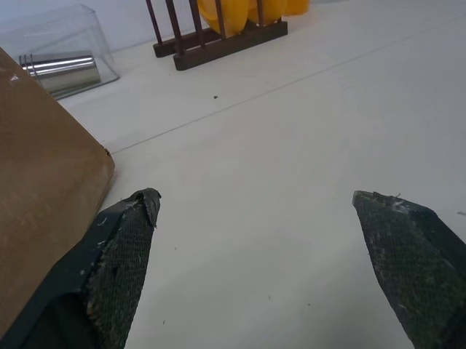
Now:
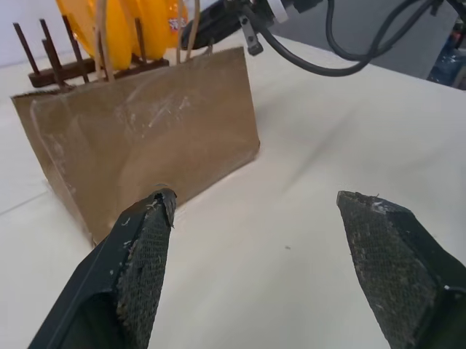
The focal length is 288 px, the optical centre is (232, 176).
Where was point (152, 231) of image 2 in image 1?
on the gripper
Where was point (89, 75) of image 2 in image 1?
[206, 43]
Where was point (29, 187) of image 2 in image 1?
[142, 133]
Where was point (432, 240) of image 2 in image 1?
on the gripper
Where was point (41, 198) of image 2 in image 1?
[152, 142]
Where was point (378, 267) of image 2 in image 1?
on the gripper
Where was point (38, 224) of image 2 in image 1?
[146, 164]
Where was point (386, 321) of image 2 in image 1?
on the gripper
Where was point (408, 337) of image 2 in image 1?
on the gripper
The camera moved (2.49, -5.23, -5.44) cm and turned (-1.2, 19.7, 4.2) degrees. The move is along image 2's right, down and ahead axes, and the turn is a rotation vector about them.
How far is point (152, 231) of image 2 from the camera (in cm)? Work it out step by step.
Match in image 1: it moves with the camera, so can't triangulate
Estimated depth ≈ 7.9 cm
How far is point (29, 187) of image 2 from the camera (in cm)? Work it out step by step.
Match in image 1: (142, 133)
Lens distortion: small
With the camera's turn undone = (142, 133) rotated by (1.2, -19.7, -4.2) degrees = (10, 130)
Parallax in y = 130 - 187 = -57 px
Pixels from centre = 130 - 176 = -46 px
Depth = (focal length · move down - pixels from centre · move ahead) / parallax = (288 · (-5.23) - (-46) · (-5.44)) / (-57) = (-1506.24 - 250.24) / (-57) = -1756.48 / (-57) = 30.8 cm
